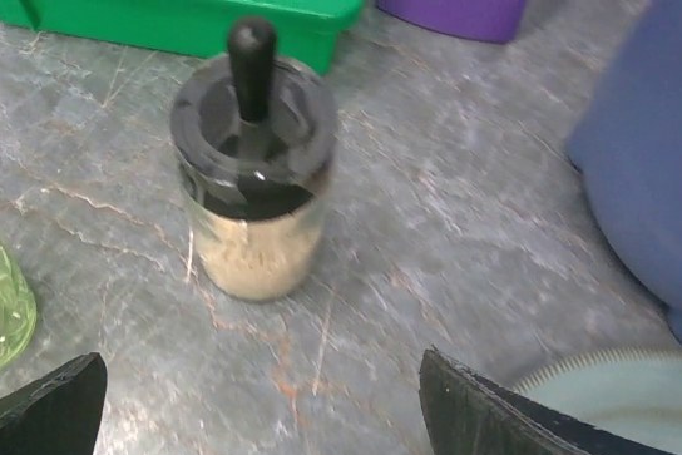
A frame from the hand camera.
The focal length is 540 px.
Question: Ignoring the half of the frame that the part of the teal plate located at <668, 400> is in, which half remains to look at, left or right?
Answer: left

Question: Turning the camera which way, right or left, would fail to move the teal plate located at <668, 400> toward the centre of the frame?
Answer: left

